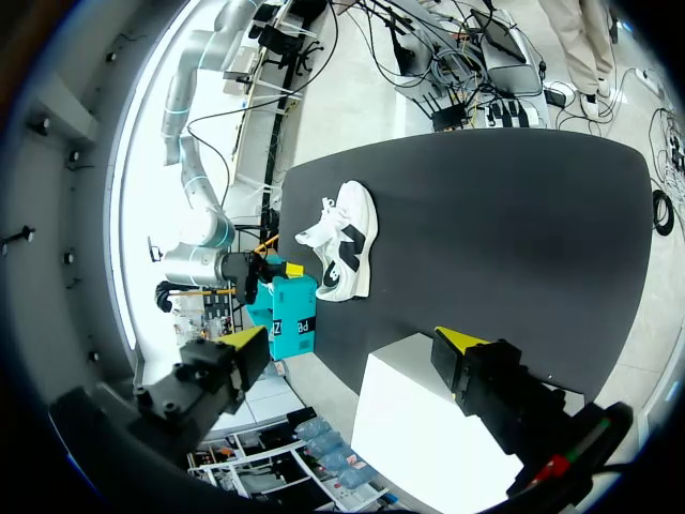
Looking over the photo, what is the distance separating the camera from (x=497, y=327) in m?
0.299

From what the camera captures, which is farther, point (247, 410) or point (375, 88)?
point (247, 410)

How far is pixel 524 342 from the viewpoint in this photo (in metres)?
0.255

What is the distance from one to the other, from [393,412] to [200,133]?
370.4cm

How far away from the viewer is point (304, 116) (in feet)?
8.403

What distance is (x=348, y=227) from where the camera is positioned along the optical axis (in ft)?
1.648

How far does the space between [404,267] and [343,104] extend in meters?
2.089

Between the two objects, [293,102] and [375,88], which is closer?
[375,88]

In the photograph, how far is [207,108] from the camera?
245.9 cm

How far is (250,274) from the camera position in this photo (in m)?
0.455

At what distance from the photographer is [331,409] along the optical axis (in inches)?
84.36

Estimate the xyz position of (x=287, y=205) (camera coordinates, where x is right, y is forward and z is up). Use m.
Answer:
(-0.272, 0.938, 0.192)

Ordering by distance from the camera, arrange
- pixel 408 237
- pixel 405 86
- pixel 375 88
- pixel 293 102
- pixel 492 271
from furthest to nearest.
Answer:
1. pixel 293 102
2. pixel 375 88
3. pixel 405 86
4. pixel 408 237
5. pixel 492 271

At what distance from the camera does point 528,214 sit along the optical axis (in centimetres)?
26.0

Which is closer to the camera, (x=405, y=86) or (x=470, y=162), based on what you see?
(x=470, y=162)

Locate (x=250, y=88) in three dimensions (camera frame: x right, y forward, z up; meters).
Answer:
(-1.359, 2.279, 2.207)

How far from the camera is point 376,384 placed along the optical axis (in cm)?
32.0

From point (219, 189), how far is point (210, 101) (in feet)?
4.973

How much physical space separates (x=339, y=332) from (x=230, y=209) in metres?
3.068

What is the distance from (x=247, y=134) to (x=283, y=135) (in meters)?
0.590

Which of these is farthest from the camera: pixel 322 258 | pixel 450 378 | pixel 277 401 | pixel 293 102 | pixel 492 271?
pixel 293 102

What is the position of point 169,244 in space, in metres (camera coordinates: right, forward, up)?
(-2.619, 2.496, 0.068)

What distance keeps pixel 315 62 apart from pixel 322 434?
4952mm
